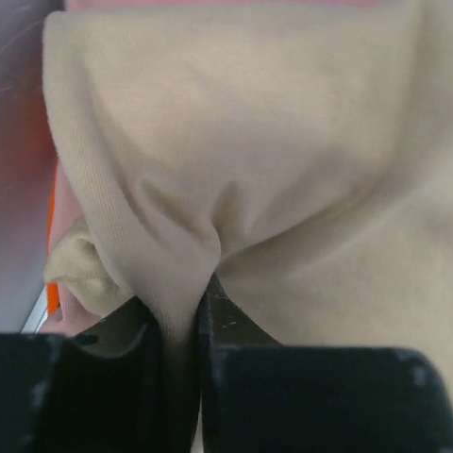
> I need to line up with the tan t-shirt near [281, 142]. How far sideways?
3.4 cm right.
> How far ahead of the fingertips, along the gripper's axis, is the tan t-shirt near [281, 142]?
Approx. 2.9 cm.
